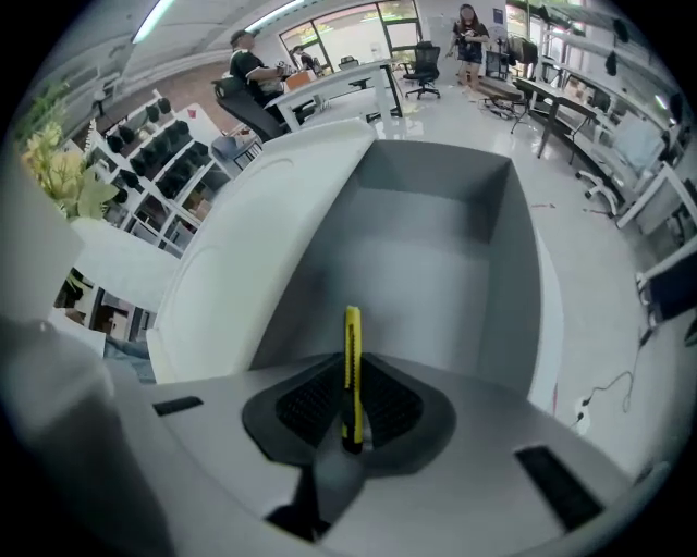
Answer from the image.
Q1. For this image, is the camera closer to the surface at (441,132) or not, when compared with the surface at (420,272)? Format: JSON
A1. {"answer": false}

Q2. Pick the farther one: the surface at (306,207) or the open grey box at (436,256). Format: JSON
A2. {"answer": "open grey box at (436,256)"}

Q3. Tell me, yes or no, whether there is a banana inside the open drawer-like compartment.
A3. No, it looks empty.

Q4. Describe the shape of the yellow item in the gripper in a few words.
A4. long, thin and straight

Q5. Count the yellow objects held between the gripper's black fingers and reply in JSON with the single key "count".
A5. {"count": 1}

